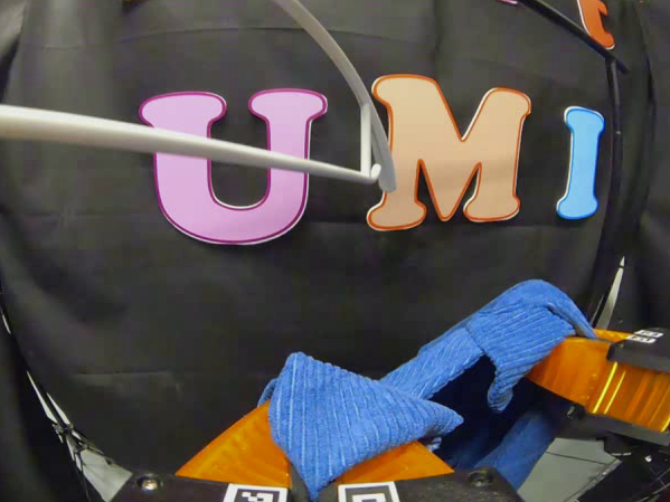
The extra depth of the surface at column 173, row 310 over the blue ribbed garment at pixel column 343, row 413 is 478 mm.
